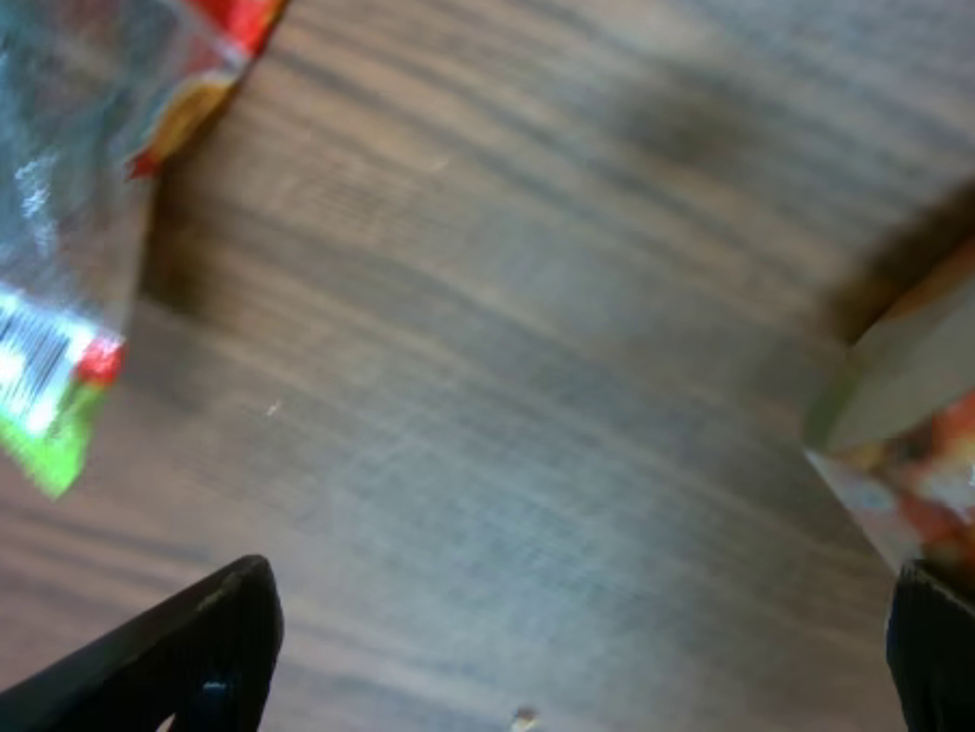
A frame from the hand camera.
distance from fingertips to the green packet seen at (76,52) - 118 millimetres
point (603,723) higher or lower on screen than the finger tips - lower
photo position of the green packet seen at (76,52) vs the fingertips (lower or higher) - higher
